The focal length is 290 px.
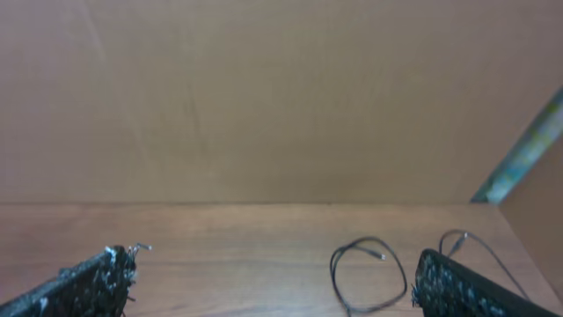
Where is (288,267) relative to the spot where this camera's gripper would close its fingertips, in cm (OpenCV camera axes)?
(2.1, 21.1, 54.0)

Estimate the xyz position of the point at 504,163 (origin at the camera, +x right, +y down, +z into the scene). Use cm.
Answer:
(52.9, 1.5, 66.3)

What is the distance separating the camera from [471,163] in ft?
2.153

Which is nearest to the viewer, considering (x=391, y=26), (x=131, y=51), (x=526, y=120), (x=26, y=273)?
(x=391, y=26)

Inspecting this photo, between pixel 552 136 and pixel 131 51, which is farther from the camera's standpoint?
pixel 552 136

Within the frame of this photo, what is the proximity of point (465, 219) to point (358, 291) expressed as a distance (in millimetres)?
344

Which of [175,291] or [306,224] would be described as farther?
[306,224]

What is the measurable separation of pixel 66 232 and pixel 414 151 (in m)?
0.871

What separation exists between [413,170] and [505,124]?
0.199m

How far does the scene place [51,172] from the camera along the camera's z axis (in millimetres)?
692

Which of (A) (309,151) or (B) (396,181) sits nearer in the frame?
(A) (309,151)

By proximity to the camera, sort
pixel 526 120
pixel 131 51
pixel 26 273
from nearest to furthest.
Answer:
pixel 131 51
pixel 526 120
pixel 26 273

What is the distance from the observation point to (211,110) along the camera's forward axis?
1.850 ft

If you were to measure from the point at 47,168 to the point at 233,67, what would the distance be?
54.5 cm

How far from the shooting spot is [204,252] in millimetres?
669

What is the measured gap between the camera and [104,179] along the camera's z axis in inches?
27.76

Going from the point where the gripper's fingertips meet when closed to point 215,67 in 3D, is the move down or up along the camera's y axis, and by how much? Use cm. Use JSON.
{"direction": "up", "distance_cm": 19.2}

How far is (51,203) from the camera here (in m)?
0.777

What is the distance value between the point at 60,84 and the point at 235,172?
38.2 cm

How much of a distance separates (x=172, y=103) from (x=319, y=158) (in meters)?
0.331

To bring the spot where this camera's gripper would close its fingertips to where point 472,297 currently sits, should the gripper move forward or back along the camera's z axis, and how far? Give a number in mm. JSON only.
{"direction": "back", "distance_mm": 26}

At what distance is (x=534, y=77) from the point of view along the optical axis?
0.504 metres

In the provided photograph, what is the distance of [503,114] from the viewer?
0.562 meters

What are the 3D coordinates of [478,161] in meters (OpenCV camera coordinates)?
(0.459, 0.011, 0.651)

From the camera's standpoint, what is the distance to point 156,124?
0.590 m

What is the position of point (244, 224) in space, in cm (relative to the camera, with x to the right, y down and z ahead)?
(-8.8, 17.1, 71.9)

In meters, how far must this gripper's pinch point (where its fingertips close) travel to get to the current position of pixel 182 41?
0.464
